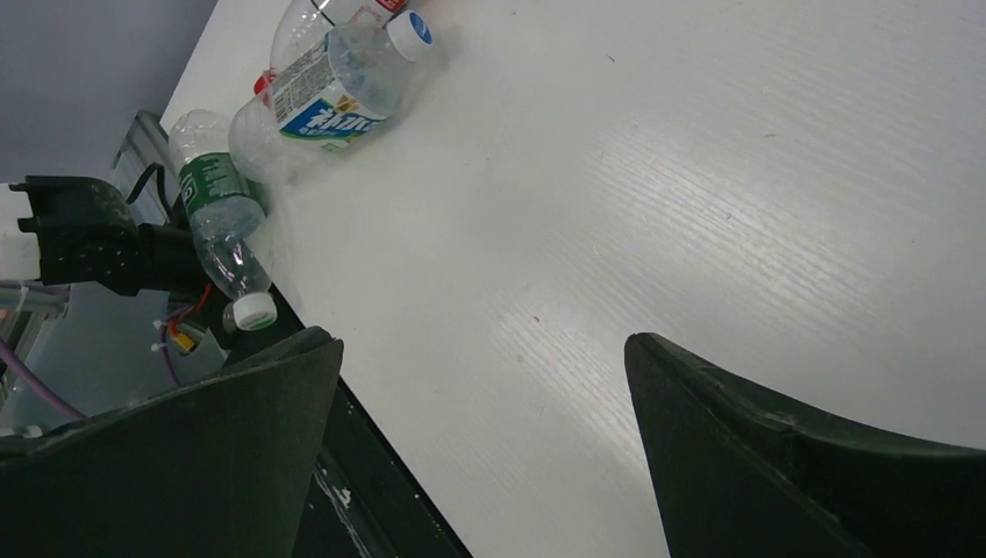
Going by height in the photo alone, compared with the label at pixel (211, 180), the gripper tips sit lower.
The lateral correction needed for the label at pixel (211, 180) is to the left.
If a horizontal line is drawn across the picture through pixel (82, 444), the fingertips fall above it.
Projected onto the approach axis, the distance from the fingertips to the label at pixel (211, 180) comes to 0.27 m.
